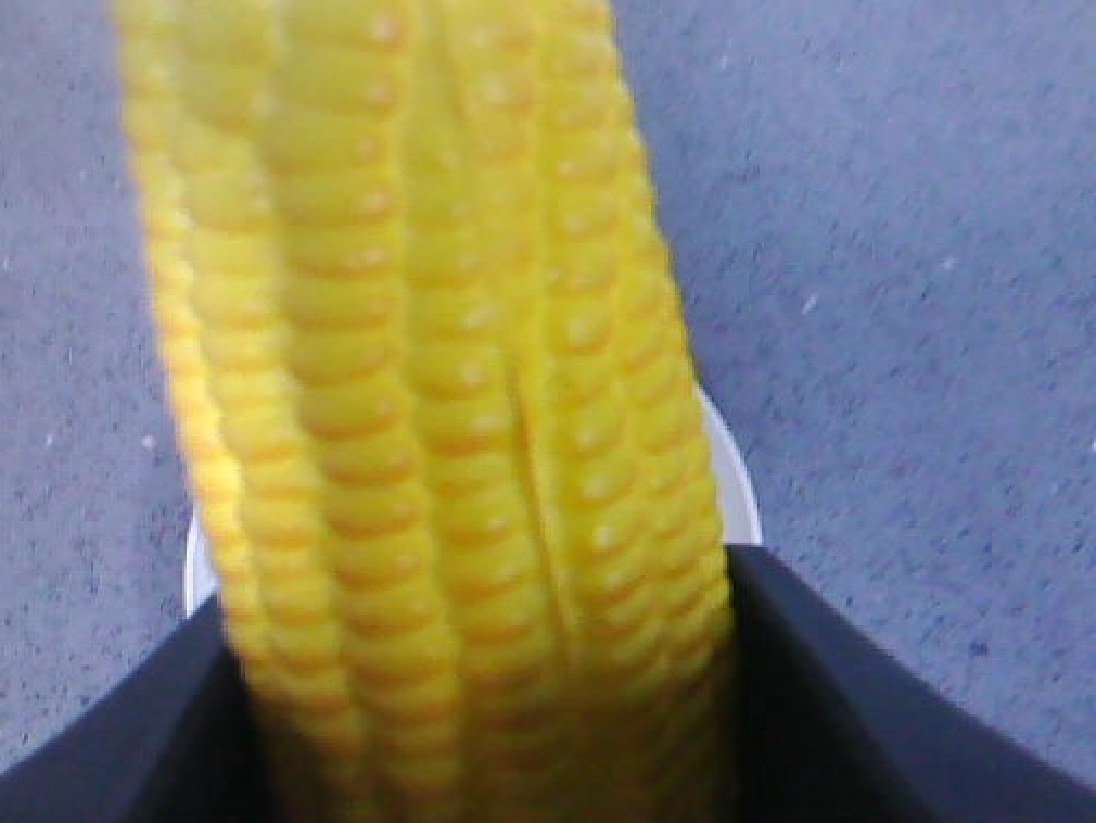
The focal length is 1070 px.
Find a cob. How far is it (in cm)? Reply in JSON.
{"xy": [424, 335], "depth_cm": 8.4}
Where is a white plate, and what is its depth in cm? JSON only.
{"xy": [736, 507], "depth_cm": 35.0}
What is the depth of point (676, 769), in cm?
9.7
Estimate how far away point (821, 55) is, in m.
0.443
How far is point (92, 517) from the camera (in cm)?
40.5
